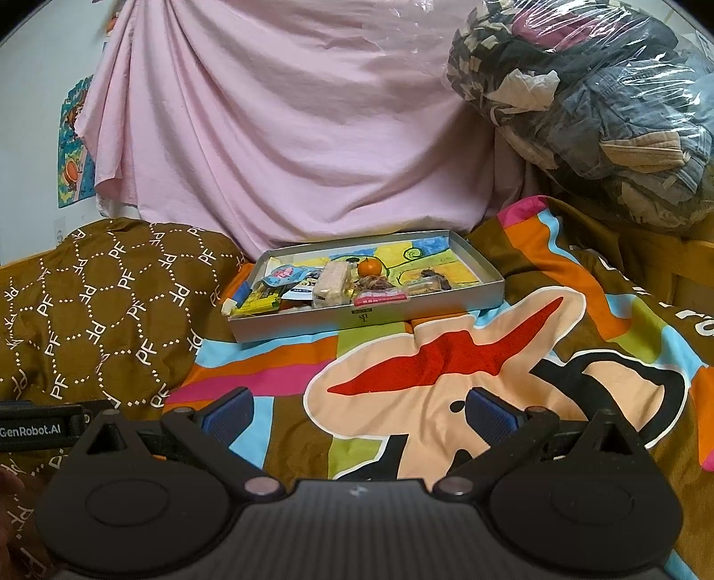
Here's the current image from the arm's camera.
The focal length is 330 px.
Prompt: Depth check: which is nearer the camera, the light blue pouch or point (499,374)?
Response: Point (499,374)

